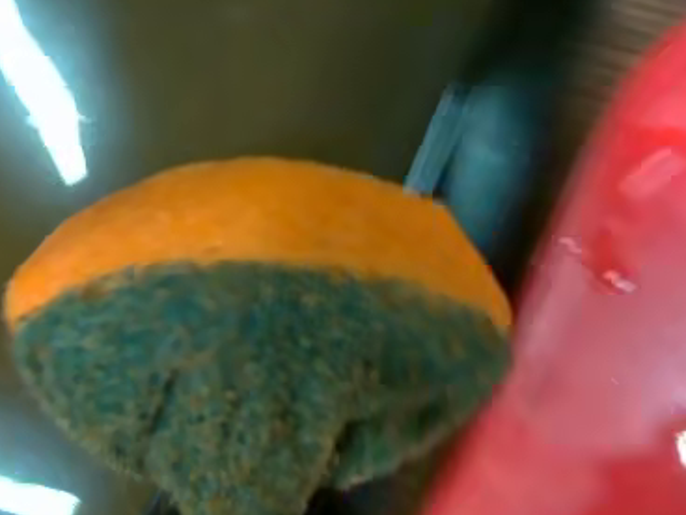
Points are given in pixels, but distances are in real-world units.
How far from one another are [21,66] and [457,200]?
11.2 cm

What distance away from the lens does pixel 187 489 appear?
68 mm

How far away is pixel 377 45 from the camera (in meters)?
0.146

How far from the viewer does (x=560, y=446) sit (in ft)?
0.537

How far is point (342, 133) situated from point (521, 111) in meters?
0.043

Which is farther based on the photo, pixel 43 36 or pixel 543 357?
pixel 543 357

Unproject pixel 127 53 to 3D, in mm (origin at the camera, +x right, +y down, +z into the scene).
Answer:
(-52, -50, 140)

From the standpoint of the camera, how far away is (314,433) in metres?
0.069

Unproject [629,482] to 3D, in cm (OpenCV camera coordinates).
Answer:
(7.2, 5.7, 16.7)

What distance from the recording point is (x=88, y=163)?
5.59 inches

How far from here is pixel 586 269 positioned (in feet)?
0.519

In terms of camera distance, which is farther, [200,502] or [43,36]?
[43,36]

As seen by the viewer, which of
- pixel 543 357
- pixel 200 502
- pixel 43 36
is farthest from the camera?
pixel 543 357

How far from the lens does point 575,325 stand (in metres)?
0.160

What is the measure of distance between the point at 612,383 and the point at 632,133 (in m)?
0.062

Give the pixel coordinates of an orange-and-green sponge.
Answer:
(254, 336)

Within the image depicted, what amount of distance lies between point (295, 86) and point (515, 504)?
12.0 centimetres

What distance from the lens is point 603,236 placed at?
157 mm
